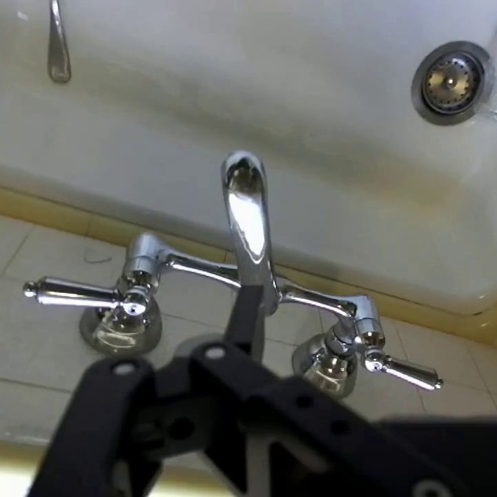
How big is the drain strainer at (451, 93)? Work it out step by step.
Actual size ≈ 10.6 cm
Opposite edges: (451, 43), (451, 124)
Size in pixels = 124 − 43 = 81 px
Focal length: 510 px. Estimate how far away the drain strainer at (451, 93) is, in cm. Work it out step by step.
Distance from the camera = focal length × actual size / size in pixels = 510 × 10.6 / 81 = 66.7 cm
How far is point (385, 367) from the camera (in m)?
0.457
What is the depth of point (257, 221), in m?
0.336
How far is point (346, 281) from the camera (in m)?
0.638
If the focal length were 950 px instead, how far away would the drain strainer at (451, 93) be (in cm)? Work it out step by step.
Distance from the camera = focal length × actual size / size in pixels = 950 × 10.6 / 81 = 124.3 cm
